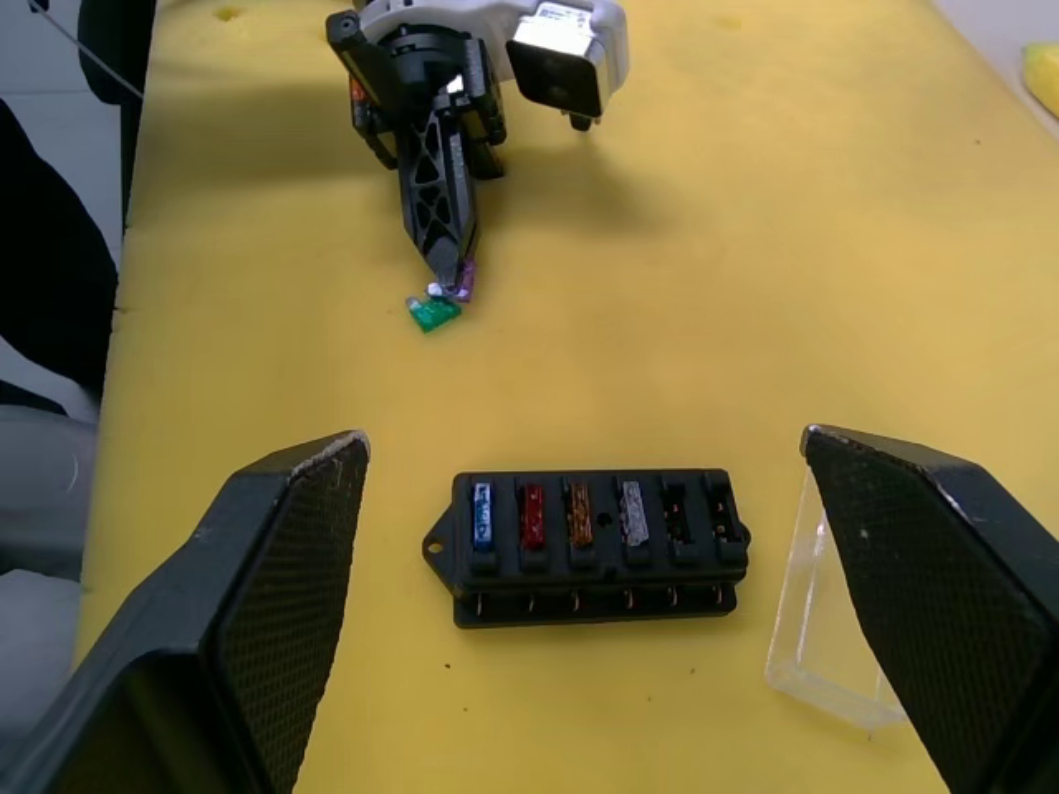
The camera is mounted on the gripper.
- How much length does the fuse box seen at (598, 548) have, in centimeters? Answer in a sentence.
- At full length, the fuse box seen at (598, 548) measures close to 9.9 cm.
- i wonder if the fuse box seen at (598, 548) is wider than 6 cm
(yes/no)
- no
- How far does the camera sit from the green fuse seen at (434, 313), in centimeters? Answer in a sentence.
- From the look of it, the green fuse seen at (434, 313) is 25.0 cm from the camera.
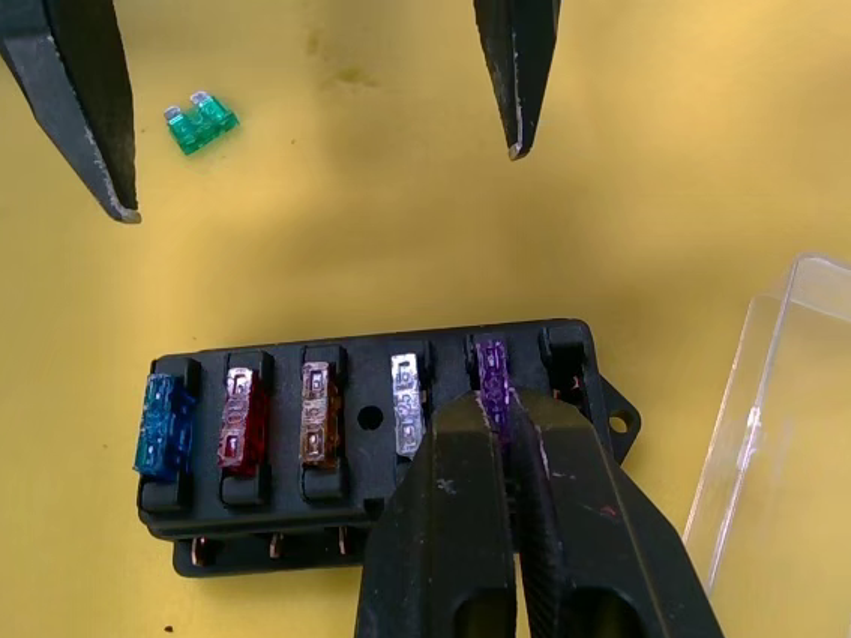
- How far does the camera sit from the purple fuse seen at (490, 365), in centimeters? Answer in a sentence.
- From the look of it, the purple fuse seen at (490, 365) is 10.7 cm from the camera.
